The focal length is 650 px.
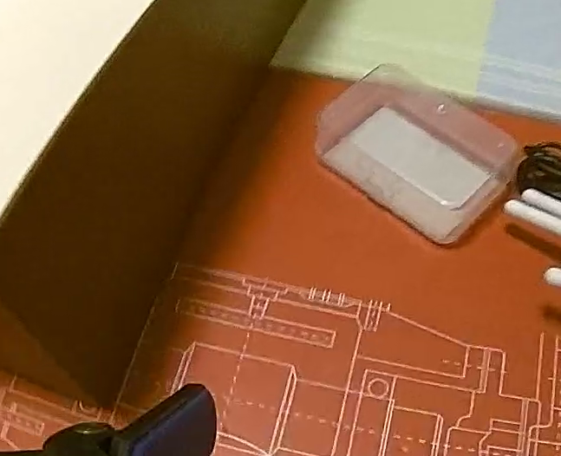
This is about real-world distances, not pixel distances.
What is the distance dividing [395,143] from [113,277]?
0.157 m

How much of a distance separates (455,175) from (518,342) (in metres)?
0.091

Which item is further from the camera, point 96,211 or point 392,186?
point 392,186

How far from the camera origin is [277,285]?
282mm

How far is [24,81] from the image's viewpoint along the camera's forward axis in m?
0.363

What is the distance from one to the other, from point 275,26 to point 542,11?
0.579 ft

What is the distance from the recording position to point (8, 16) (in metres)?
0.400

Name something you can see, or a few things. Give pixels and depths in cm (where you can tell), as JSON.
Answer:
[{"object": "open brown storage box", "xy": [88, 172], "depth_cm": 19.9}, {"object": "clear plastic case", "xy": [421, 151]}]

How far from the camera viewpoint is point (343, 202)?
30.6 centimetres

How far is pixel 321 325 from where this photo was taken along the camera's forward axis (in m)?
0.270

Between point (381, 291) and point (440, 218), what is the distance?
0.048 meters

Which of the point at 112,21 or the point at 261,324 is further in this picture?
the point at 112,21

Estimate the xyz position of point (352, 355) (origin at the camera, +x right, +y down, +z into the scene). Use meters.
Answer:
(0.029, 0.052, 0.262)

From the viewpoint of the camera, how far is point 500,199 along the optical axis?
30.1 centimetres

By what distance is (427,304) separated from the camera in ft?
0.893

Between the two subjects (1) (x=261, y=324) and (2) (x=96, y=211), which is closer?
(2) (x=96, y=211)

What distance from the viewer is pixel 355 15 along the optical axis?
14.98 inches

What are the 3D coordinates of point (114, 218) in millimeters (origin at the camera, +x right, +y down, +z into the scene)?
(-59, -4, 224)
